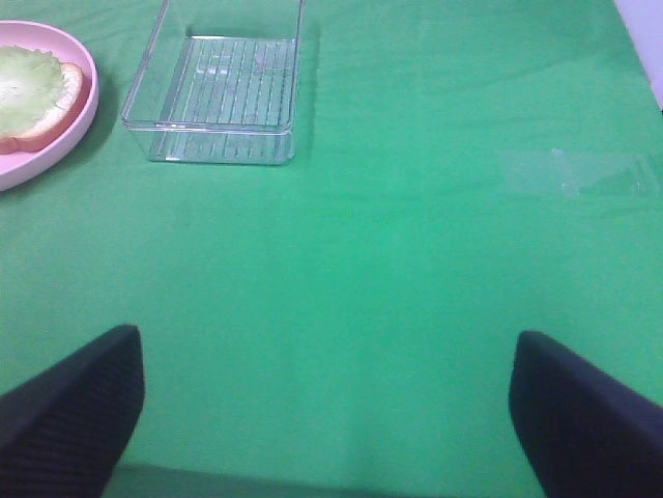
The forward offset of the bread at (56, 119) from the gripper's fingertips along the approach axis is 13.1 inches.
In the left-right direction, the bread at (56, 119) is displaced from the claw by 8.6 inches left.
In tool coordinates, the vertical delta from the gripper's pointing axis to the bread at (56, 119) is 0.2 inches up.
